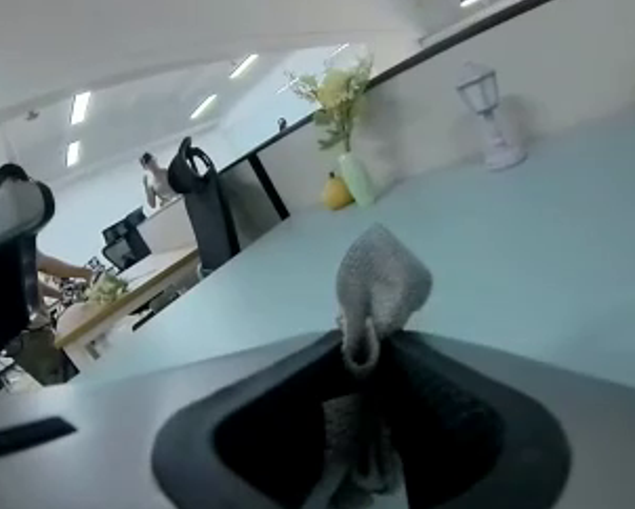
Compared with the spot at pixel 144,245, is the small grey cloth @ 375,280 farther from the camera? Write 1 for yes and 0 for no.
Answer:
0
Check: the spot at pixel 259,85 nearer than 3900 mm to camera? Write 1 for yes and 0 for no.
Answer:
0
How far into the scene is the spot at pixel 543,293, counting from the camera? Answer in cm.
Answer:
21.9 cm
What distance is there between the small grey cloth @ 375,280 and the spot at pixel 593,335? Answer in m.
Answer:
0.171 m
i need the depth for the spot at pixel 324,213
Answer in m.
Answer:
0.830 m
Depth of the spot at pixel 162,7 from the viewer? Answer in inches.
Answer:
86.5 in
